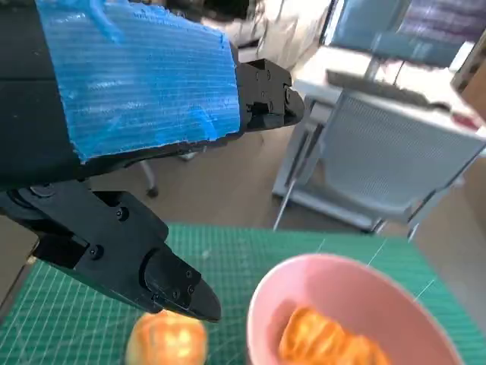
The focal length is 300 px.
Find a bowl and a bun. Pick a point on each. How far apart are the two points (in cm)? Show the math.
Bowl: at (335, 281), depth ≈ 33.5 cm
Bun: at (168, 339), depth ≈ 26.1 cm
Difference in the image plane ≈ 17.2 cm
Depth difference = 33.5 - 26.1 = 7.4 cm
Straight-line distance = √(difference in the image plane² + depth difference²) = √(17.2² + 7.4²) = 18.7 cm
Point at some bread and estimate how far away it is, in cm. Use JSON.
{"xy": [327, 342], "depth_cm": 28.0}
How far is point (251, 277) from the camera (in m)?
0.394
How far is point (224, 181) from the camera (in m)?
1.494
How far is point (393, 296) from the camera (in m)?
0.310
